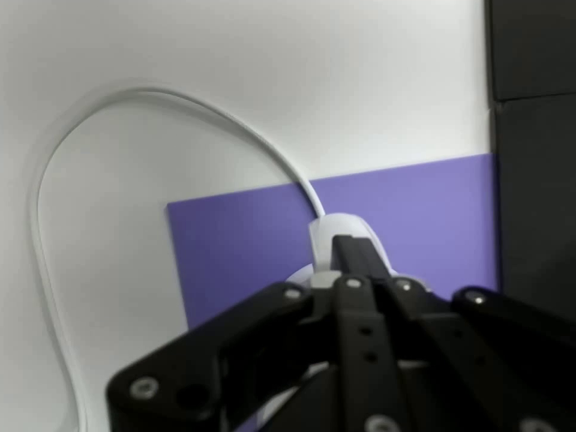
### Find the real distance, not the image one, between the spot at x=24, y=308 and the spot at x=191, y=245. Give it in cm.
15 cm

### the spot at x=244, y=168 or the spot at x=440, y=325 nearer to camera
The spot at x=440, y=325

### what depth is the spot at x=191, y=245 at
Give it in cm.
34 cm

### For this image, determine the depth of the spot at x=485, y=187. Give it in cm.
34 cm

### The spot at x=24, y=308 closer than 20 cm to the lens? Answer yes or no.
No

### What's the length of the vector from the spot at x=566, y=142 to the spot at x=244, y=168? Give it in cm.
24 cm

